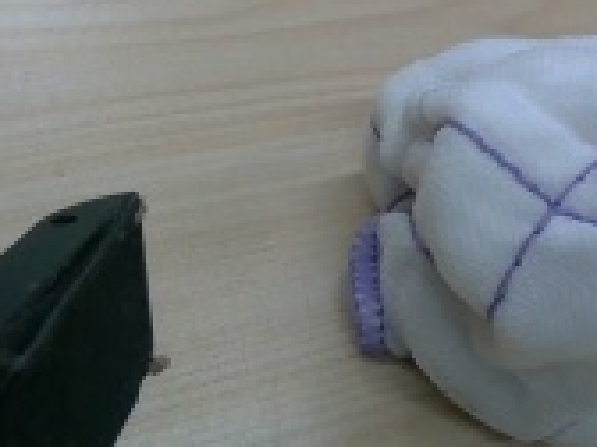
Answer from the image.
Q: Which object, the cloth located at 588,239 or pixel 406,392, has more distance to the camera?
A: Pixel 406,392
Q: How far are pixel 495,5 and the cloth located at 588,239 from each other?
A: ~13.8 cm
Q: Which is farther out, pixel 495,5 or pixel 190,310?
A: Pixel 495,5
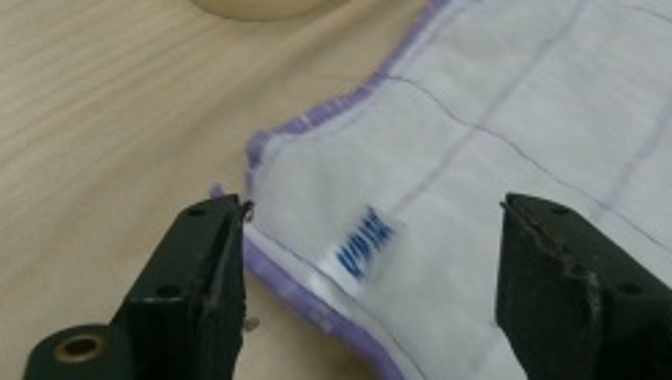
Q: How far are the small blue tag located at 370,241 and pixel 643,170 from each other?
A: ~9.0 cm
Q: Which is farther out, the small blue tag located at 370,241 or pixel 192,28?
A: Pixel 192,28
